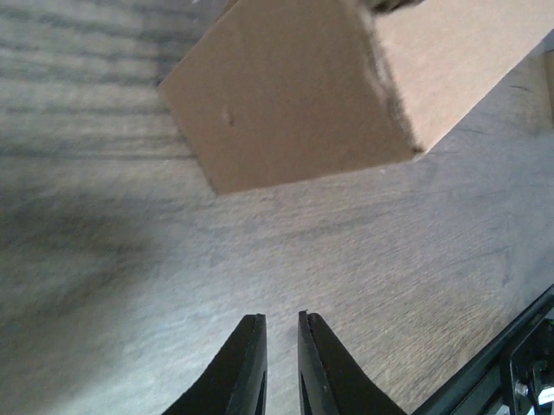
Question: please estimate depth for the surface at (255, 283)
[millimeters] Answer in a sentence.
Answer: The distance from the camera to the surface at (255, 283) comes out to 155 mm.

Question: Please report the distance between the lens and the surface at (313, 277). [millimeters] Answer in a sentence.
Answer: Measured from the camera, the surface at (313, 277) is 178 mm away.

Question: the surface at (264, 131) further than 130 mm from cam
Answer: no

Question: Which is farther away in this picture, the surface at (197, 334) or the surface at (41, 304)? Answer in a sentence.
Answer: Between the surface at (197, 334) and the surface at (41, 304), the object deeper in the scene is the surface at (197, 334).

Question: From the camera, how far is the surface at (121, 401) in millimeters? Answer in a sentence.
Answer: The distance from the camera to the surface at (121, 401) comes out to 118 mm.

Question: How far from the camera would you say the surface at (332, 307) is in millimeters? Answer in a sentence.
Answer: The camera sees the surface at (332, 307) at a depth of 186 mm.

